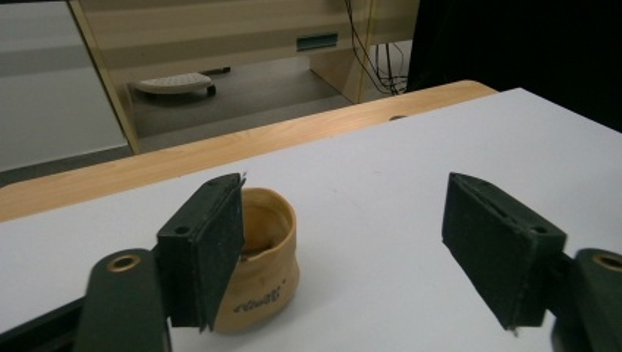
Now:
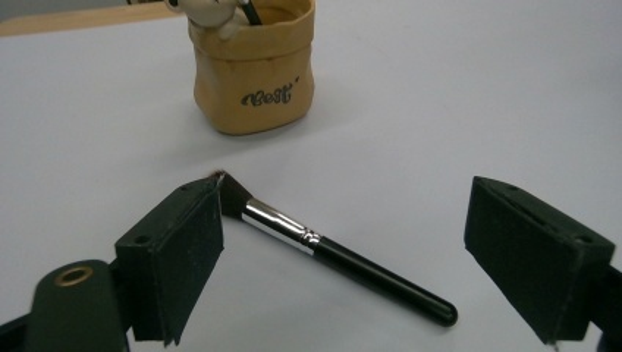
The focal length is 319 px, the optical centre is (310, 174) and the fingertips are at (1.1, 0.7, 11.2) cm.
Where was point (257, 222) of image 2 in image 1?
out of view
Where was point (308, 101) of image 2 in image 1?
[295, 285]
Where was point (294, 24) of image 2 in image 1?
[278, 248]
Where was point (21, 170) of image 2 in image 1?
out of view
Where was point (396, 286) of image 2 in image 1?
out of view
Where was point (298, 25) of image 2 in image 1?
[282, 248]
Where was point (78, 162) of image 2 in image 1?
out of view
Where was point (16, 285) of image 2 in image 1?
out of view
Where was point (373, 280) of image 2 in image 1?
out of view
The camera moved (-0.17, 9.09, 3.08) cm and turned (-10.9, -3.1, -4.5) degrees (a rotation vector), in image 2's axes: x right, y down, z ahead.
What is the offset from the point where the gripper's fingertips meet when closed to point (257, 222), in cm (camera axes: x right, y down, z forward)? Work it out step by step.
Same point in image 1: out of view, so can't triangulate
Estimated depth ≈ 17.2 cm
Right of the camera = (x - centre x) · depth / focal length = (257 - 310) · 17.2 / 319 = -2.9 cm
Down from the camera = (y - centre y) · depth / focal length = (222 - 174) · 17.2 / 319 = 2.6 cm
Offset = (right, down, depth) - fingertips = (-2.9, 2.6, 17.2) - (1.1, 0.7, 11.2) = (-4.0, 1.9, 6.0) cm
Would the fingertips close on that exact spot? no
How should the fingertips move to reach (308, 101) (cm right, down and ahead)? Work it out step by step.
Same point in image 1: (295, 285)
Lens distortion: small
Without the rotation = (295, 285) rotated by (10.9, 3.1, 4.5) degrees = (307, 220)
Disparity in y = 220 - 101 = 119 px
Pixels from centre = 220 - 174 = 46 px
Depth = (focal length · move down - pixels from centre · move ahead) / disparity = (319 · 9.09 - 46 · 3.08) / 119 = (2899.71 - 141.68) / 119 = 2758.03 / 119 = 23.2 cm
Right of the camera = (x - centre x) · depth / focal length = (308 - 310) · 23.2 / 319 = -0.1 cm
Down from the camera = (y - centre y) · depth / focal length = (101 - 174) · 23.2 / 319 = -5.3 cm
Offset = (right, down, depth) - fingertips = (-0.1, -5.3, 23.2) - (1.1, 0.7, 11.2) = (-1.2, -6.0, 12.0) cm
Would the fingertips close on that exact spot? no
